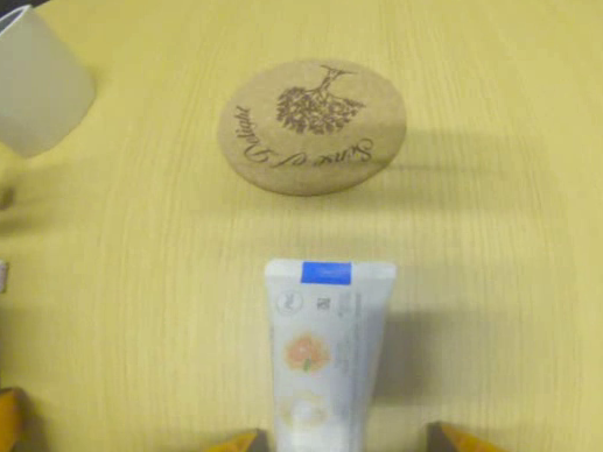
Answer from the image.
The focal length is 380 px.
Operator: If I'm looking through this camera, how far away is the point at column 378, row 83?
Robot: Roughly 18.6 centimetres.
Operator: The point at column 422, row 168: more than 39 centimetres from the lens or not?
Robot: No.
Operator: What depth does the camera see the point at column 380, row 62 at?
Robot: Roughly 19.5 centimetres.
Operator: Please tell me the depth of the point at column 259, row 289 as seen from the camera.
Robot: Roughly 15.5 centimetres.
Operator: closer one? the point at column 43, row 298 / the point at column 251, row 15
Robot: The point at column 43, row 298.
Operator: Find the depth of the point at column 443, row 169.
Robot: Roughly 16.4 centimetres.
Operator: How far apart, point to point, are the point at column 443, row 169 and the point at column 378, row 83?
Robot: Roughly 6.6 centimetres.
